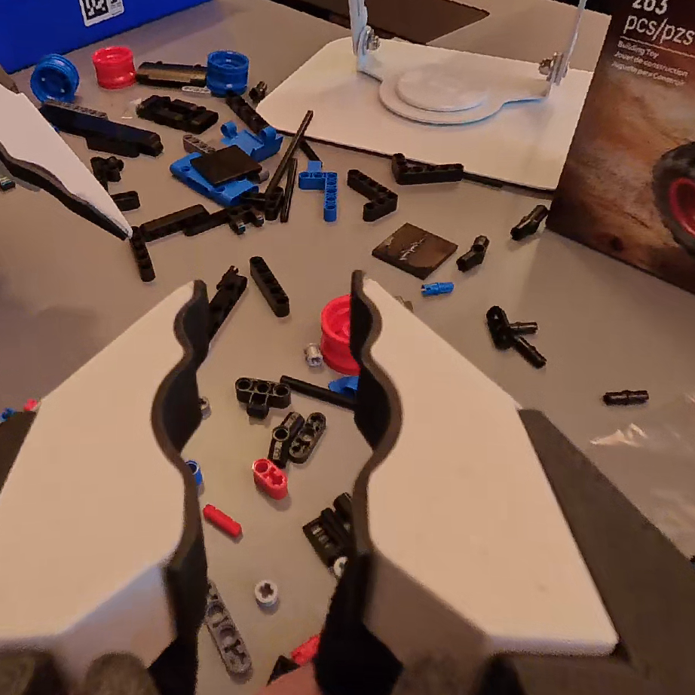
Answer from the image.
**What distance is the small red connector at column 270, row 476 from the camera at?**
Measured from the camera, the small red connector at column 270, row 476 is 221 mm away.

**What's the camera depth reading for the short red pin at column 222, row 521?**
From where the picture was taken, the short red pin at column 222, row 521 is about 209 mm away.

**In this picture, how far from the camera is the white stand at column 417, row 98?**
The white stand at column 417, row 98 appears at a camera distance of 417 mm.

